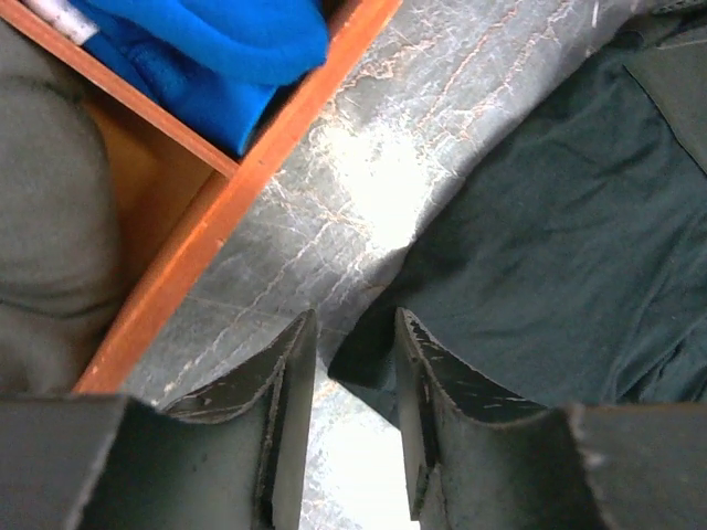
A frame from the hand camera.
Operator: Determine whether the underwear at pixel x=552, y=221 or the spot at pixel x=284, y=250 is closer to the camera.
Robot: the spot at pixel x=284, y=250
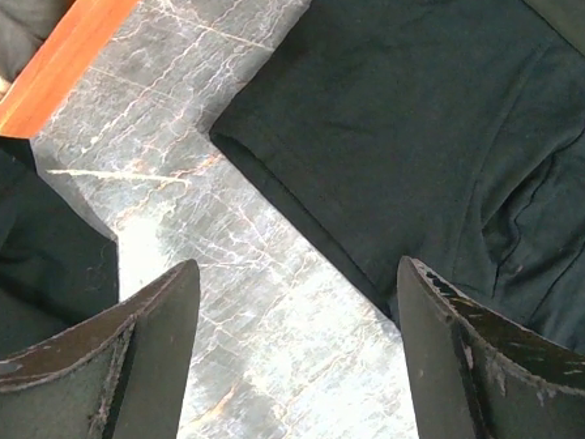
Operator: Determine whether the spot at pixel x=453, y=298 or the spot at pixel x=226, y=410 is closer to the camera.
Robot: the spot at pixel x=453, y=298
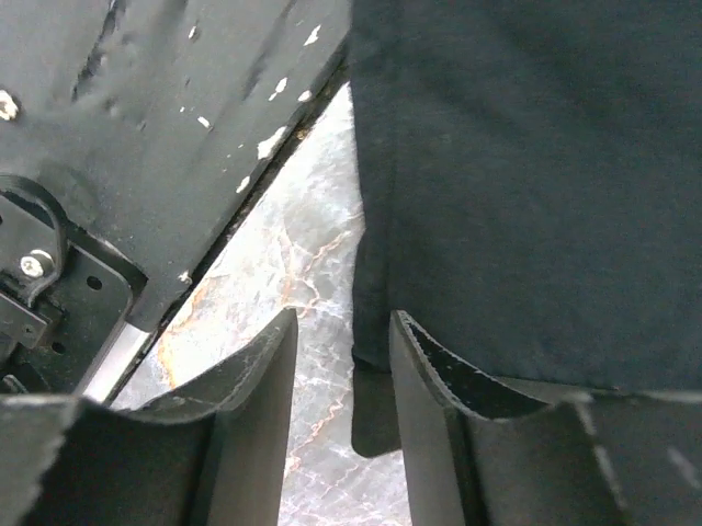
Operator: Determine whether the black rail at pixel x=163, y=110 or the spot at pixel x=378, y=334 is closer to the camera.
Robot: the black rail at pixel x=163, y=110
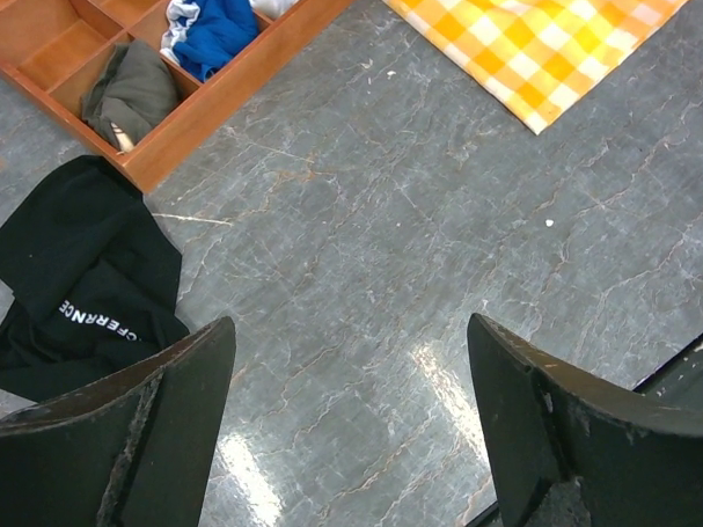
Operator: Determine whether the spot at pixel x=542, y=387 or the blue cloth at pixel x=217, y=24 is closer to the camera.
Robot: the spot at pixel x=542, y=387
